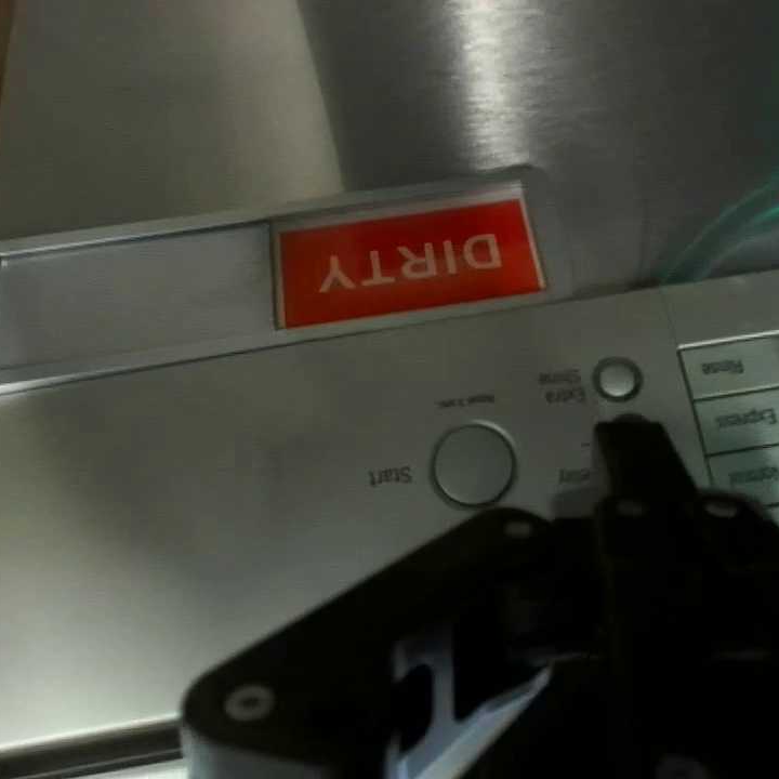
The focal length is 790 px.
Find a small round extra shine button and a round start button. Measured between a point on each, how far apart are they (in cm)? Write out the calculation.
Small round extra shine button: pixel (619, 380), depth ≈ 21.1 cm
Round start button: pixel (474, 464), depth ≈ 20.3 cm
Gap across the image ≈ 4.4 cm
Depth gap = 21.1 − 20.3 = 0.8 cm
Total distance = √(gap across the image² + depth gap²) = √(4.4² + 0.8²) = 4.5 cm
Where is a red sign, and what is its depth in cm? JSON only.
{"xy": [410, 264], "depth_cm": 23.6}
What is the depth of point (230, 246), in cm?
23.8
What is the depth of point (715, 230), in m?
0.244
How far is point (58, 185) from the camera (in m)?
0.257
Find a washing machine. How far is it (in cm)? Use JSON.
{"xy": [163, 119], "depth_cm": 27.0}
